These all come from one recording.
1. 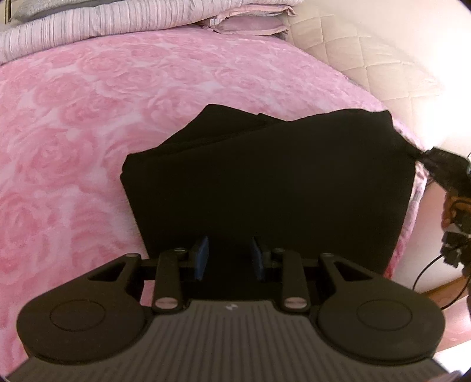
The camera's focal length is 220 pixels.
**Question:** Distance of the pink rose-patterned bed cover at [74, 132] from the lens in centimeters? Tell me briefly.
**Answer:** Roughly 22.1 cm from the viewpoint.

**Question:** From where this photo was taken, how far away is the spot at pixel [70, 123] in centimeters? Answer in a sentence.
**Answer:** It's about 22.9 cm away.

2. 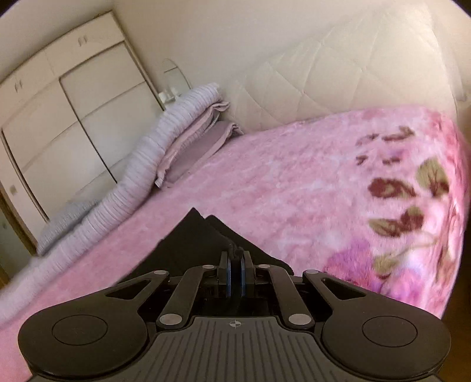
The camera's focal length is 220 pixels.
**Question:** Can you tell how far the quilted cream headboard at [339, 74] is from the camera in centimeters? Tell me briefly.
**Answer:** Close to 44.3 cm.

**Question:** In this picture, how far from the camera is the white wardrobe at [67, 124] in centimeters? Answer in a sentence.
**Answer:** It's 159.7 cm away.

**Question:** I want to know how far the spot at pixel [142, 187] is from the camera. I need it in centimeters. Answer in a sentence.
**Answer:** The camera is 78.3 cm from the spot at pixel [142, 187].

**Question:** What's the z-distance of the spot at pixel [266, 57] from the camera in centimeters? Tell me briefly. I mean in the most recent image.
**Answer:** Somewhere near 68.4 cm.

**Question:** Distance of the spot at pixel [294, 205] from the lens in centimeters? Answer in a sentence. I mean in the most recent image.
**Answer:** It's roughly 29.8 cm from the lens.

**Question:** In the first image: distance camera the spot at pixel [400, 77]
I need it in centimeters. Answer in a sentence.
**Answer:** The spot at pixel [400, 77] sits about 59.3 cm away.

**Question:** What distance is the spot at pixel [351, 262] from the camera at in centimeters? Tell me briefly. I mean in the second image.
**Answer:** About 17.0 cm.

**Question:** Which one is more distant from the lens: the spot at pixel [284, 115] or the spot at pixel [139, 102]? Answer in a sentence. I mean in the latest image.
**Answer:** My answer is the spot at pixel [139, 102].

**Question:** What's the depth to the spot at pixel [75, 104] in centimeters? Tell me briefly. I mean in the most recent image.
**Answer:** 159.3 cm from the camera.

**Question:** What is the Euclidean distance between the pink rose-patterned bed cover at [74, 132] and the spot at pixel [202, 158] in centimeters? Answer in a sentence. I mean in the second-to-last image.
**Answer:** I get 18.6 cm.

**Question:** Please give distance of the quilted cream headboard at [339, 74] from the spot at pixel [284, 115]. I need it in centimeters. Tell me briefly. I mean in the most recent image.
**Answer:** Close to 26.7 cm.

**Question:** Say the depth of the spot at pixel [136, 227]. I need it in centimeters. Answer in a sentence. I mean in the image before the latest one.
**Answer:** It's 16.7 cm away.

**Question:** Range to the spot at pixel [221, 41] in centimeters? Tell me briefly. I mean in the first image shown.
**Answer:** Roughly 59.7 cm from the viewpoint.

